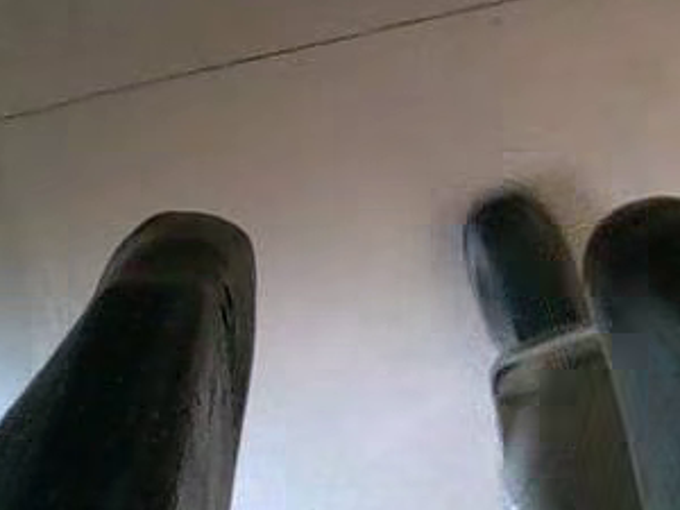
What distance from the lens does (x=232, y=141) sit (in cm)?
64.3

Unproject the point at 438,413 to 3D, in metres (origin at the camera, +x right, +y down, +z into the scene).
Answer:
(0.068, 0.108, 0.642)

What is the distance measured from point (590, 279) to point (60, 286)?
0.603m

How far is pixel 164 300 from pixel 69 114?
606mm

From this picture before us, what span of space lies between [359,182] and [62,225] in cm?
21.3

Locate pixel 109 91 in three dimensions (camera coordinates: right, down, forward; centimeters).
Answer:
(-16.2, -11.5, 64.6)

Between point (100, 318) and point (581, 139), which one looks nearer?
point (100, 318)

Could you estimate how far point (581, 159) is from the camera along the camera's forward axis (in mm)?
616

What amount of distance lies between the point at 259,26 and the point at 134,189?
0.475 ft

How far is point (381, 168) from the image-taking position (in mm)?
634

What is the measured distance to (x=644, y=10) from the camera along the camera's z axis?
0.601 meters

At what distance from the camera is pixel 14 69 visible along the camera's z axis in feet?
2.117

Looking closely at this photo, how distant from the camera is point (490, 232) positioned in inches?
23.64

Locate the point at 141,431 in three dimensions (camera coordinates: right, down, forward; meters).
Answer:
(-0.013, 0.012, 0.064)

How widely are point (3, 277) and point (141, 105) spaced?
0.522 ft

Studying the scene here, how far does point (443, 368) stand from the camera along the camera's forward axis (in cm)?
64.0

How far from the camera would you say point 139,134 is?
64.6 centimetres

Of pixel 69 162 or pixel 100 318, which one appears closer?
pixel 100 318

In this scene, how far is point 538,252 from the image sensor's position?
22.71 inches

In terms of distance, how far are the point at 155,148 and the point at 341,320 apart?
17.8 centimetres
